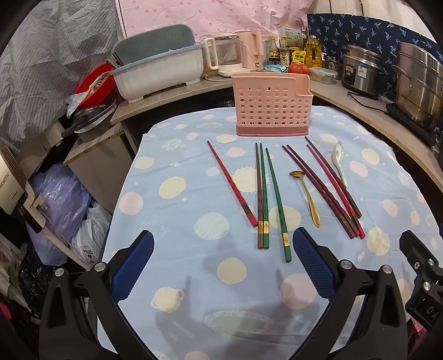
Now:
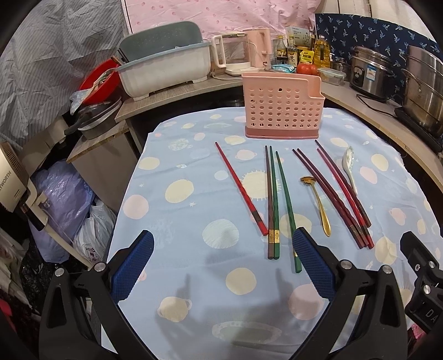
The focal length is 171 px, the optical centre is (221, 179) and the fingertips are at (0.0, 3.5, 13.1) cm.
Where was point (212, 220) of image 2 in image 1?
[203, 214]
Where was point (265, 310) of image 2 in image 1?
[256, 299]
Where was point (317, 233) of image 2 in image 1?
[306, 225]
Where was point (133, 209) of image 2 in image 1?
[128, 205]
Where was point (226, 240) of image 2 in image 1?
[217, 232]
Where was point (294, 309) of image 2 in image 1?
[285, 298]
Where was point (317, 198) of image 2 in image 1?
[306, 191]
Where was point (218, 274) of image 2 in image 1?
[209, 264]
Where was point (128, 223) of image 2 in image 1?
[123, 219]
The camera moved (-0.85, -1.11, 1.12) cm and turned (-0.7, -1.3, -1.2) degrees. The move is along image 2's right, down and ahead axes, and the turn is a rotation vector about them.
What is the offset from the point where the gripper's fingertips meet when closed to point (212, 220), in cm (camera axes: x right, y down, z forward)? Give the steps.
Match in image 1: (203, 214)
Lens distortion: small
Without the rotation = (203, 214) rotated by (0.7, 1.3, 1.2) degrees = (206, 211)
Shift in y = 211 - 220 = -9 px, too small to triangulate
Depth ≈ 24.0 cm
Right of the camera ≈ -1.4 cm
Down from the camera ≈ 5.9 cm
From the fingertips = (right, down, depth) - fingertips = (-1.4, 5.9, 24.0) - (0.0, 3.5, 13.1) = (-1.4, 2.4, 10.9) cm
Between the fingers? no
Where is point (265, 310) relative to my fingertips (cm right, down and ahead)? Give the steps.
Match in image 1: (256, 299)
Lens distortion: too large to triangulate
Depth ≈ 14.3 cm
Right of the camera ≈ 4.8 cm
Down from the camera ≈ 14.4 cm
From the fingertips = (right, down, depth) - fingertips = (4.8, 14.4, 14.3) - (0.0, 3.5, 13.1) = (4.8, 10.9, 1.2) cm
Between the fingers? no
